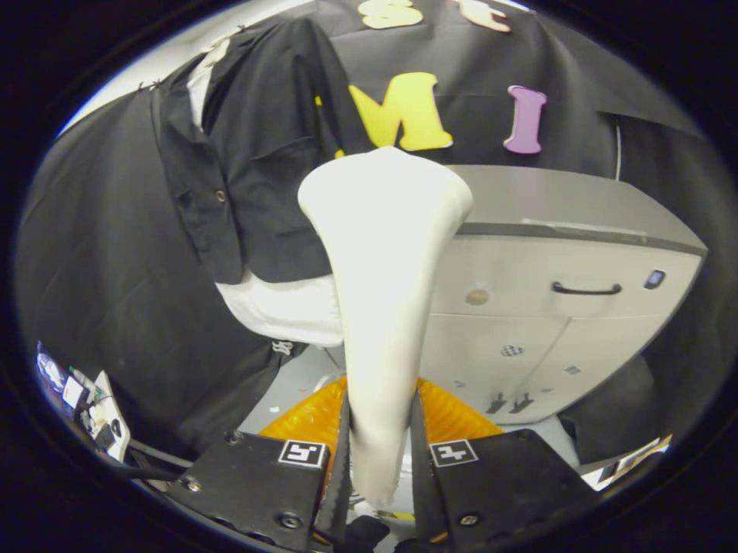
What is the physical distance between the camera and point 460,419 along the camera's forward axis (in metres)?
0.083

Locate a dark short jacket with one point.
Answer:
[255, 169]

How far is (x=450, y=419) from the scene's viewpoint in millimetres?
85

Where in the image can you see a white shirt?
[285, 306]

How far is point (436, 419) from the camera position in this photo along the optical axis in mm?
86

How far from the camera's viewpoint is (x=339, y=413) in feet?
0.313

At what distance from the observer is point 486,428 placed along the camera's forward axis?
0.241ft

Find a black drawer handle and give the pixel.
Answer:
(586, 289)

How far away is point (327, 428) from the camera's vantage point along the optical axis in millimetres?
81

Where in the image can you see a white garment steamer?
(381, 262)

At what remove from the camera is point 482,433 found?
71 millimetres
